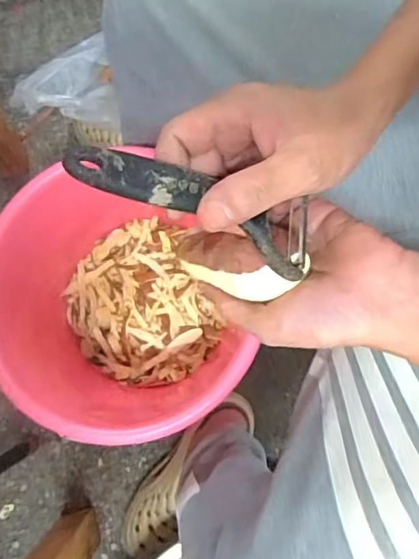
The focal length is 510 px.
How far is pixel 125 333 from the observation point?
87.6 cm

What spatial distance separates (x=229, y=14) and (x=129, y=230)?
0.47 m

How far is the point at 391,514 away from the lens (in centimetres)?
40.1

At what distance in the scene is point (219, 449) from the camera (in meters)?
0.73

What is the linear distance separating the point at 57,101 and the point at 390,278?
652mm

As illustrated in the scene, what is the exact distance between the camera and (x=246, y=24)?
45.9 cm

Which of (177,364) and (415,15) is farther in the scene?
(177,364)

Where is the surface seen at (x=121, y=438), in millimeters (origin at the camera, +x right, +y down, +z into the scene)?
(-98, 173, 600)

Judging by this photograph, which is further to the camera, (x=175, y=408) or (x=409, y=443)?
(x=175, y=408)

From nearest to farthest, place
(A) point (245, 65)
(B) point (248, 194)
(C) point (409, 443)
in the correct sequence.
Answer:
(B) point (248, 194), (C) point (409, 443), (A) point (245, 65)

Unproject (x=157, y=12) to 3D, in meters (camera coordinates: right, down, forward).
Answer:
(-0.051, -0.261, 0.470)

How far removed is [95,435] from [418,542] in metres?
0.35

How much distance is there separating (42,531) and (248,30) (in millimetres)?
853

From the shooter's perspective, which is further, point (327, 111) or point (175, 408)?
point (175, 408)

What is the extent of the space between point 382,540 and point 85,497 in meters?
0.65

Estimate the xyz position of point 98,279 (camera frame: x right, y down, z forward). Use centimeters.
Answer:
(-19.0, -0.3, 89.1)

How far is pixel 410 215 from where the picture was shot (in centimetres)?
42.0

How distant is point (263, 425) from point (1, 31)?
953 millimetres

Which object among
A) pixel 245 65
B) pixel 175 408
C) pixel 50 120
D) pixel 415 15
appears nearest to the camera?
pixel 415 15

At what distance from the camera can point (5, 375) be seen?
0.60 metres

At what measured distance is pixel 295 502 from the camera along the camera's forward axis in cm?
42.7

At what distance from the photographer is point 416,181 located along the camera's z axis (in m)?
0.42

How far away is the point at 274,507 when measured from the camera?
43.1cm
